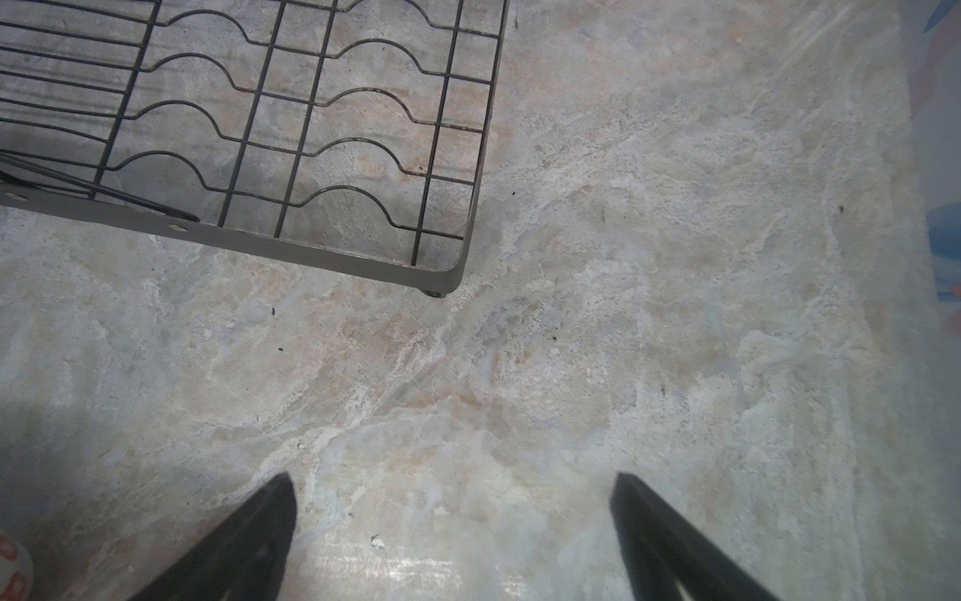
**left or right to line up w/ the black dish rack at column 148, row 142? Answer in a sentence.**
The lateral correction needed for the black dish rack is to the left.

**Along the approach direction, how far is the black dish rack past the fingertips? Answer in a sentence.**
The approach-axis offset between the TCP and the black dish rack is 20.9 cm.

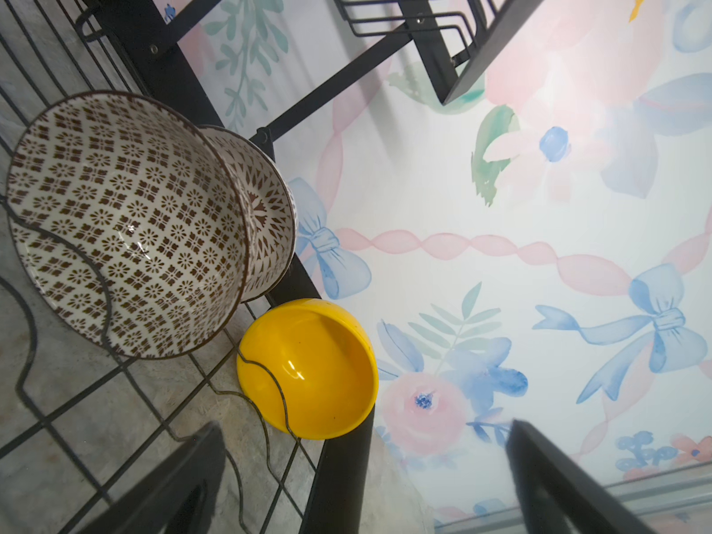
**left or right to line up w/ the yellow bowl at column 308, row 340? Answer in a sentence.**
The lateral correction needed for the yellow bowl at column 308, row 340 is to the left.

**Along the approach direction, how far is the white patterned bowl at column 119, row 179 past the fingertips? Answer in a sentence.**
The approach-axis offset between the TCP and the white patterned bowl at column 119, row 179 is 11.2 cm.

